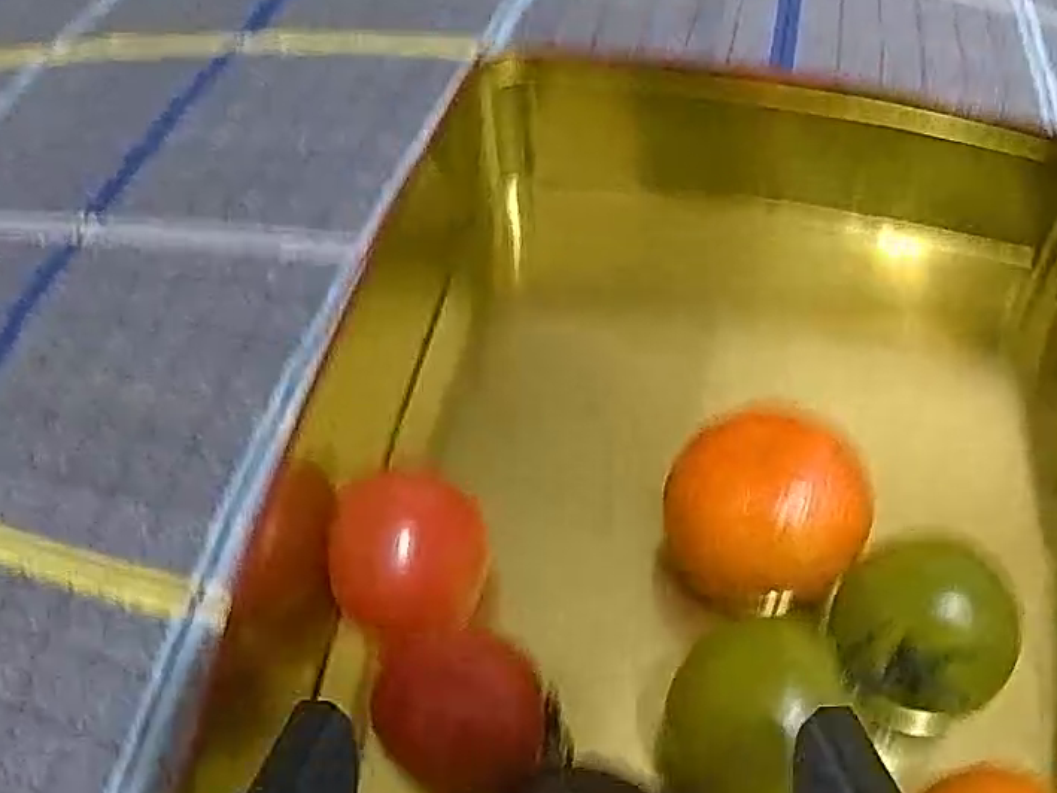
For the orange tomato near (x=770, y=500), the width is 4.0 cm.
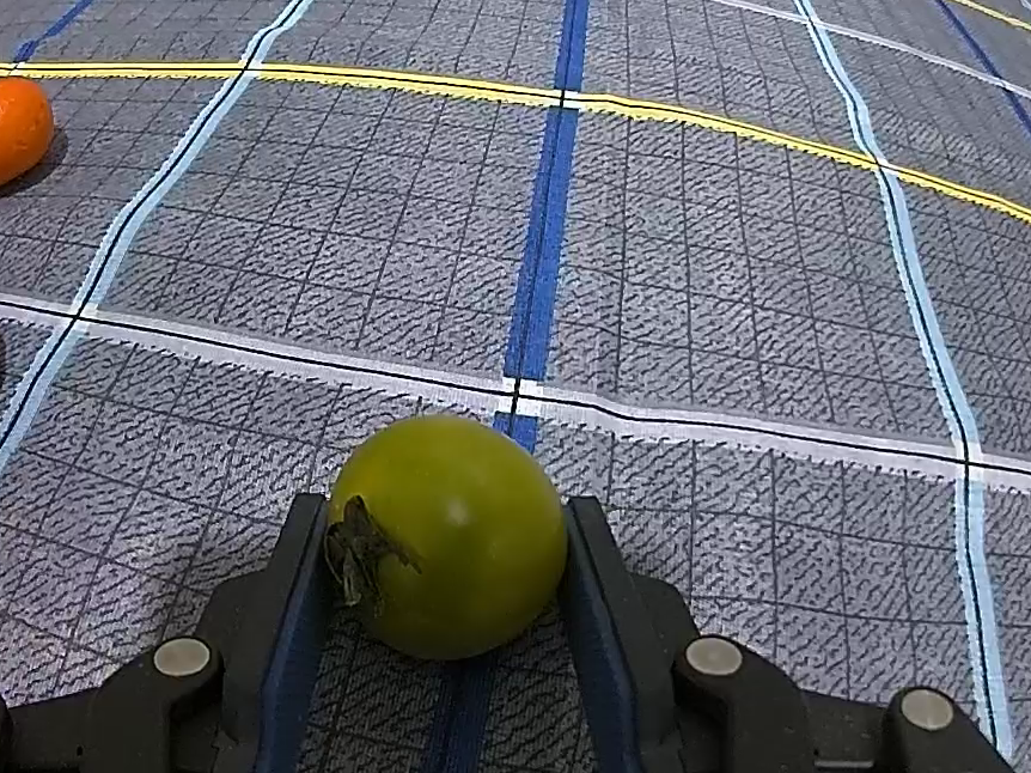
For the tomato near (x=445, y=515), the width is 3.4 cm.
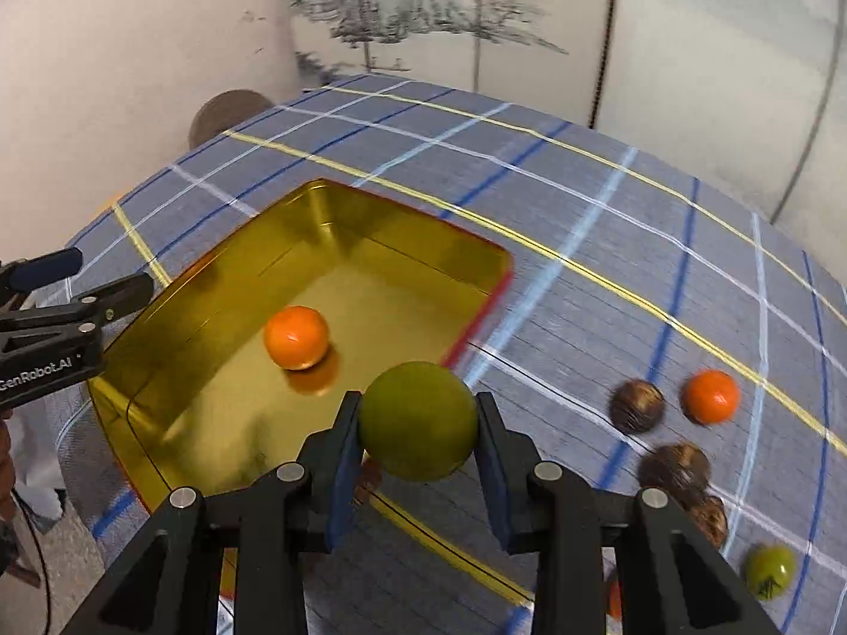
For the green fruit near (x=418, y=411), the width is 3.4 cm.
